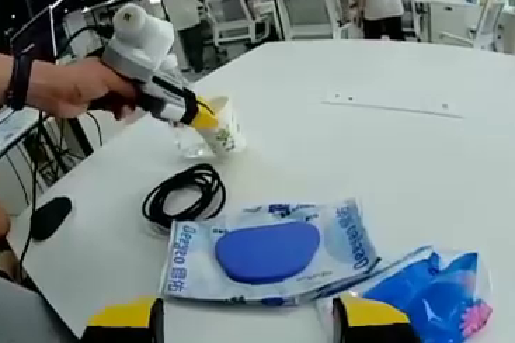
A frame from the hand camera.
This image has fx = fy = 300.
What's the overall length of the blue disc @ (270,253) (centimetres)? It's 10.0 centimetres long.
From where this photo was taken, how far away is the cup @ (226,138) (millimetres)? Looks like 437 millimetres.
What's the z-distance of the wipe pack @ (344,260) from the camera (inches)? The camera is 10.2 inches from the wipe pack @ (344,260).
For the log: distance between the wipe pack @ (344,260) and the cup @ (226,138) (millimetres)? About 253 millimetres apart.
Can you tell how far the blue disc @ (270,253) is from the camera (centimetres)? It's about 28.7 centimetres away.
